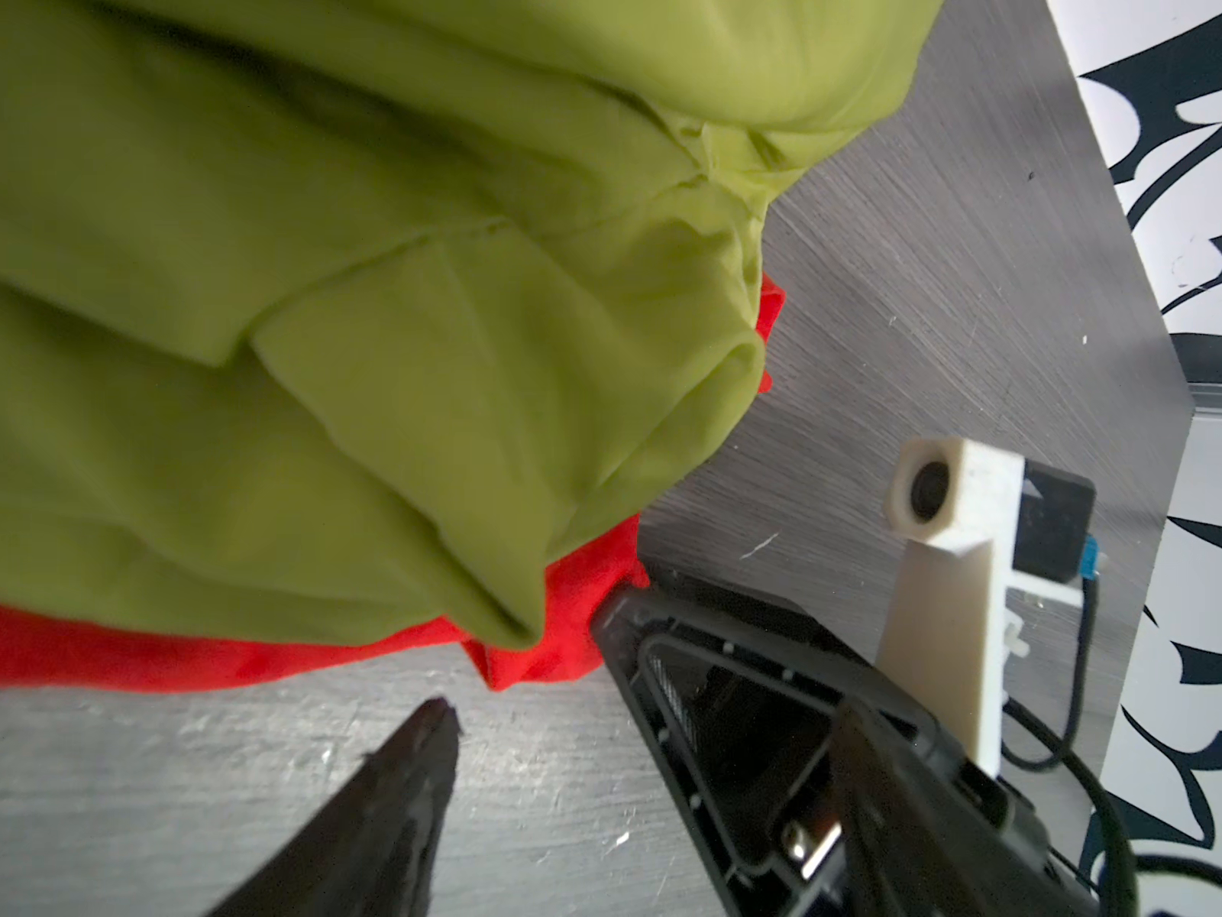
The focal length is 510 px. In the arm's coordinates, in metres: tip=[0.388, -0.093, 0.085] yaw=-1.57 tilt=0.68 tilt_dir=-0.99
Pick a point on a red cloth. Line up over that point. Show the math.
Red cloth: at (40, 641)
Spot straight below the gripper: (488, 596)
Offset right in the image ≈ -0.090 m
Offset up in the image ≈ 0.014 m (as if seen from straight overhead; perspective puts the point's pixel below the landing spot)
Image right, in the arm's axes = (cos(yaw), sin(yaw)) = (cos(-1.57), sin(-1.57)) = (0.001, -1.000)
Image up, in the arm's axes = (-sin(yaw), cos(yaw)) = (1.000, 0.001)
Move = offset right × image right + offset up × image up = -0.090 × (0.001, -1.000) + 0.014 × (1.000, 0.001) = (0.014, 0.090) m
New position = tip + move = (0.388, -0.093) + (0.014, 0.090) = (0.402, -0.003) m
Distance to move = √(0.014² + 0.090²) = 0.091 m
Lined up to begin with (within 0.02 m)? 0.091 ≥ 0.02, so no
